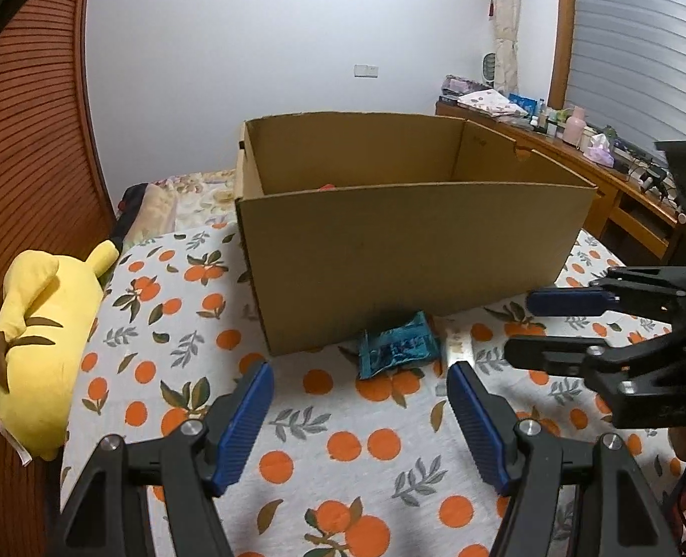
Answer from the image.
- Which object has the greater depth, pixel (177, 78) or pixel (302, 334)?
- pixel (177, 78)
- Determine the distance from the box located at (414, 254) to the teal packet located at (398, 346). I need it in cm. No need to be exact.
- about 6 cm
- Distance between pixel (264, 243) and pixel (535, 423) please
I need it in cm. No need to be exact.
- about 14 cm
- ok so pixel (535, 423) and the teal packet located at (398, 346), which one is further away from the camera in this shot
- the teal packet located at (398, 346)
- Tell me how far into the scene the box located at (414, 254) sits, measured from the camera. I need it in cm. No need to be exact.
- about 19 cm
